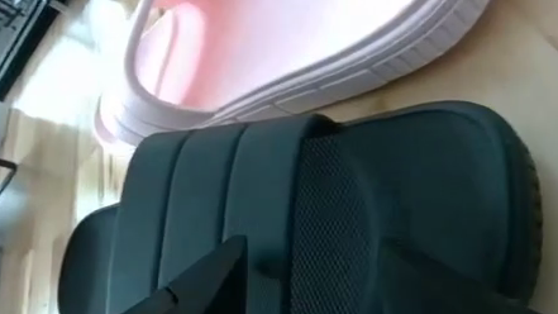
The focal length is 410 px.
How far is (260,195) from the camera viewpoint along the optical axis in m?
0.117

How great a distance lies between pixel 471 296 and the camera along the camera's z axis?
0.229 feet

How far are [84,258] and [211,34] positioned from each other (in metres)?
0.132

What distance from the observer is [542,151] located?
126mm

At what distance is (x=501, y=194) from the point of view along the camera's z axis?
97 millimetres

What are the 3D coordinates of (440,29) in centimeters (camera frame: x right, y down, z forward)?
(5.1, -4.0, 13.1)

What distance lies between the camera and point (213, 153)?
0.427ft

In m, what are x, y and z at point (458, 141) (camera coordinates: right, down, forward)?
(0.047, -0.004, 0.107)

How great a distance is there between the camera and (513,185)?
97 mm

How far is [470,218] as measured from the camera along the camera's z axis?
0.099m

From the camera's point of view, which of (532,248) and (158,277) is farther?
(158,277)

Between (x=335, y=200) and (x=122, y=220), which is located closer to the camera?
(x=335, y=200)

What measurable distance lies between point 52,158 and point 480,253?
0.434 meters

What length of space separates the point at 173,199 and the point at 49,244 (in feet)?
0.943

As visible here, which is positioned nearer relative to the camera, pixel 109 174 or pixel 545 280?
pixel 545 280

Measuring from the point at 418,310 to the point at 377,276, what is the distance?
0.94 inches

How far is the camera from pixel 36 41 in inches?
24.90

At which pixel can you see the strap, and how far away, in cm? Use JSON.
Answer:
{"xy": [258, 195], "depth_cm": 11.7}
